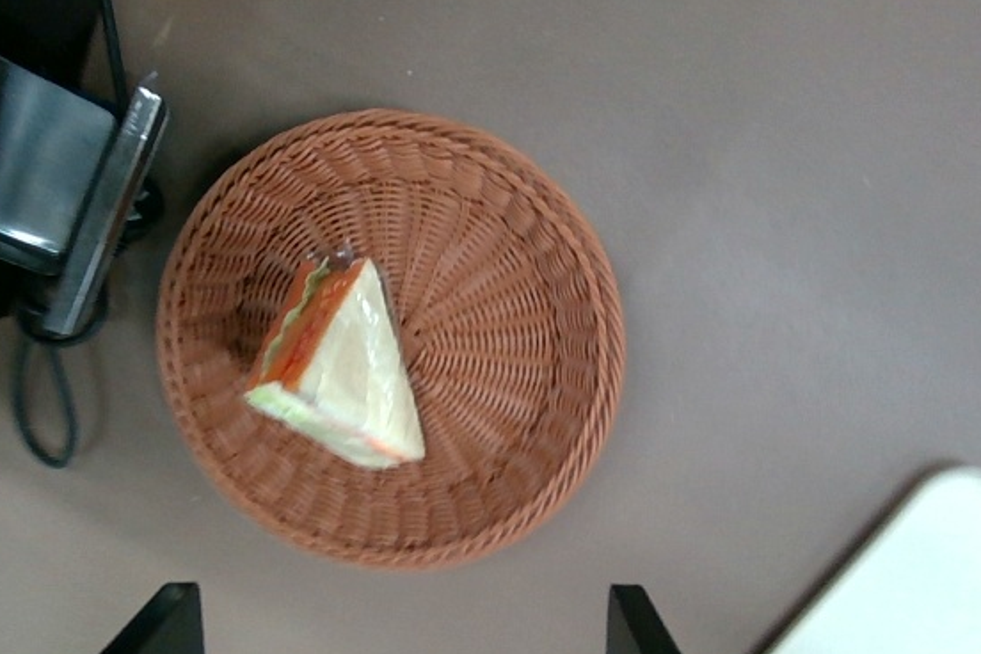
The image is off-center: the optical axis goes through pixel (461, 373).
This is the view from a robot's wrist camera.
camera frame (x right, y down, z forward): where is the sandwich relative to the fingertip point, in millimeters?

(-55, -56, 221)

